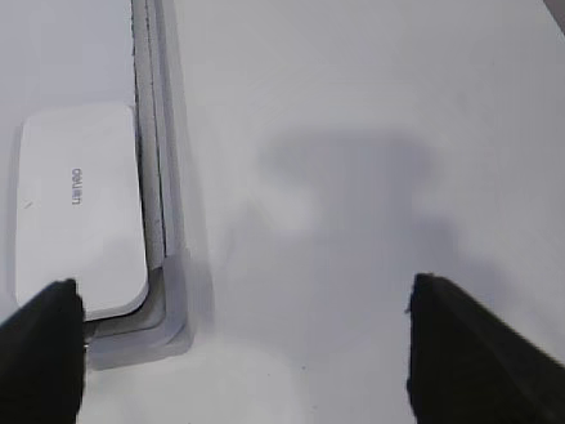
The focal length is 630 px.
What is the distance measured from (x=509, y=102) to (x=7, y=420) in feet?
1.298

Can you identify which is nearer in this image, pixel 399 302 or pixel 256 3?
pixel 399 302

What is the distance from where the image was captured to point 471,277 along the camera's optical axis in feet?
1.141

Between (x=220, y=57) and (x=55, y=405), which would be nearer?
(x=55, y=405)

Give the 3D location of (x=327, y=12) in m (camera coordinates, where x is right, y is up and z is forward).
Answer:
(0.033, 0.148, 0.465)

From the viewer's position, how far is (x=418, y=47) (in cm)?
44.7

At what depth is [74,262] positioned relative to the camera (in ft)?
0.985

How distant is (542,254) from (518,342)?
0.931 ft

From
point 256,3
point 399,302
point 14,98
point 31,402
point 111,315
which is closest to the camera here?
point 31,402

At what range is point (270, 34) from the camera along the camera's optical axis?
1.473 ft

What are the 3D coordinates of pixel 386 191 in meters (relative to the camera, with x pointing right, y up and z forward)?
(0.061, 0.012, 0.377)

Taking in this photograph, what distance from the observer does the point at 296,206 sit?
36.8 centimetres

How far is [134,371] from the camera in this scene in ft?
1.021

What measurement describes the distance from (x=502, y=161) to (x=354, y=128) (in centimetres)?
9.1

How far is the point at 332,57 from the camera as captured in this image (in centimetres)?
43.9

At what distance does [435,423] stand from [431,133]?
1.028 ft

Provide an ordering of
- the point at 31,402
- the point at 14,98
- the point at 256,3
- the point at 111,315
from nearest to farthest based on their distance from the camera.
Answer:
the point at 31,402, the point at 111,315, the point at 14,98, the point at 256,3

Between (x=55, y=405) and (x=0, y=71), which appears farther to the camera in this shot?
(x=0, y=71)

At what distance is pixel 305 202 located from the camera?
0.370m

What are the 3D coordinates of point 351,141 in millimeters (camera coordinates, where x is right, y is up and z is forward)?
(44, 45, 397)

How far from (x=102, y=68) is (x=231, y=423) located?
0.799ft

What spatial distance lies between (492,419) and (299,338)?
0.239 meters

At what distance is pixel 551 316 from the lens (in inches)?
13.29
